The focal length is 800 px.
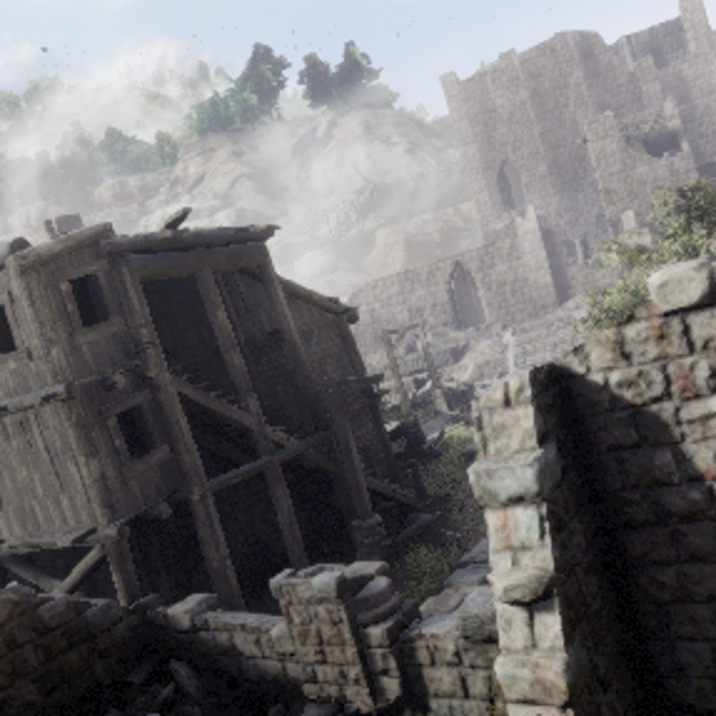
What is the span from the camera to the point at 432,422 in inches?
1419

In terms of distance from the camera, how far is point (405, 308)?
159ft

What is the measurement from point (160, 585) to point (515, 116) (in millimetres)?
54999

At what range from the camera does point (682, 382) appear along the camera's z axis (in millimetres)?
8693

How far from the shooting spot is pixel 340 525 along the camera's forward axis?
23.7 m

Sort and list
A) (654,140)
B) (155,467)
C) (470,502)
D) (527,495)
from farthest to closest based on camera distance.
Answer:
1. (654,140)
2. (470,502)
3. (155,467)
4. (527,495)

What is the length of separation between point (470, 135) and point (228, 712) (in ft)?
191

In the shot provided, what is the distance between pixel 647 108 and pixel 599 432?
193 ft

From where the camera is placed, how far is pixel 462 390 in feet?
133

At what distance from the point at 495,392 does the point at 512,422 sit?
403mm

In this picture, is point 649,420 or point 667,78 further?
point 667,78

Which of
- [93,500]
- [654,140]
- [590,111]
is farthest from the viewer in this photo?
[590,111]

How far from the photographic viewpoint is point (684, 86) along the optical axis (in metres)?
60.7

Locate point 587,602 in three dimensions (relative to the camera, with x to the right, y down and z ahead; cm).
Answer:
(255, 273, 877)

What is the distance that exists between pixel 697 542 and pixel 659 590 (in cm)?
79

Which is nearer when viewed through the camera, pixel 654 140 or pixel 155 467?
pixel 155 467

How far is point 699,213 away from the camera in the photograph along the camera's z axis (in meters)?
16.5

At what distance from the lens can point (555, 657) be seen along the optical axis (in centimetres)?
809

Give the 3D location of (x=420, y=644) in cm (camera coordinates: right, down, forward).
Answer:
(91, 419, 1146)

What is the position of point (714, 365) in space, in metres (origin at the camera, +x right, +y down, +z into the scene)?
(3.79, 0.10, 8.47)

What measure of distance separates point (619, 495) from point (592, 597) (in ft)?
4.09

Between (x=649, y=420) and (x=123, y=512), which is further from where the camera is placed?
(x=123, y=512)

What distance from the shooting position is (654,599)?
9368mm
